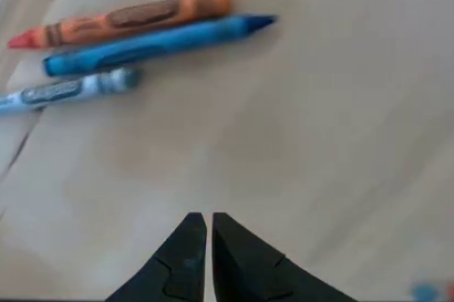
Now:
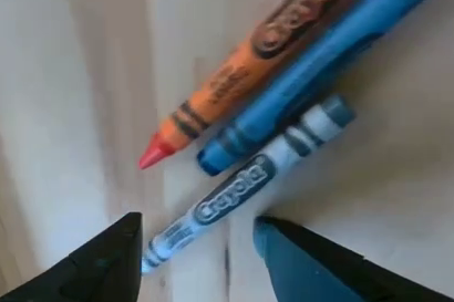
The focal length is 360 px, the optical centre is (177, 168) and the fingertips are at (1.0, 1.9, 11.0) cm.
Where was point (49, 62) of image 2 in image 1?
out of view
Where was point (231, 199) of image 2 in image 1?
[49, 93]
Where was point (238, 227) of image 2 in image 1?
[42, 124]
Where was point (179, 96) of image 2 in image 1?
[60, 19]
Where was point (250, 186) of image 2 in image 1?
[64, 92]
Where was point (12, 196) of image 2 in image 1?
out of view
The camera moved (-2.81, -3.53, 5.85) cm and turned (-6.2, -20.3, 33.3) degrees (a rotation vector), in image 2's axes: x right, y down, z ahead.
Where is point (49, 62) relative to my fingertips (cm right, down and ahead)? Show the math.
Match in image 1: out of view, so can't triangulate
Depth ≈ 10.0 cm
Right of the camera = (x - centre x) * depth / focal length = (49 - 177) * 10.0 / 360 = -3.6 cm
Down from the camera = (y - centre y) * depth / focal length = (62 - 168) * 10.0 / 360 = -2.9 cm
Offset = (right, down, depth) - fingertips = (-3.6, -2.9, 10.0) - (1.0, 1.9, 11.0) = (-4.6, -4.8, -1.0) cm
Would the fingertips close on that exact spot? no
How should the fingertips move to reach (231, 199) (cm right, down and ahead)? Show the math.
Match in image 1: (49, 93)
Lens distortion: small
With the camera's turn undone = (49, 93) rotated by (6.2, 20.3, -33.3) degrees = (145, 104)
Disparity in y = 104 - 199 = -95 px
Pixels from centre = 104 - 168 = -64 px
Depth = (focal length * move down - pixels from centre * move ahead) / disparity = (360 * (-3.53) - (-64) * 5.85) / (-95) = (-1270.8 - (-374.4)) / (-95) = -896.4 / (-95) = 9.4 cm
Right of the camera = (x - centre x) * depth / focal length = (231 - 177) * 9.4 / 360 = 1.4 cm
Down from the camera = (y - centre y) * depth / focal length = (199 - 168) * 9.4 / 360 = 0.8 cm
Offset = (right, down, depth) - fingertips = (1.4, 0.8, 9.4) - (1.0, 1.9, 11.0) = (0.4, -1.1, -1.6) cm
Would the fingertips close on that exact spot? maybe
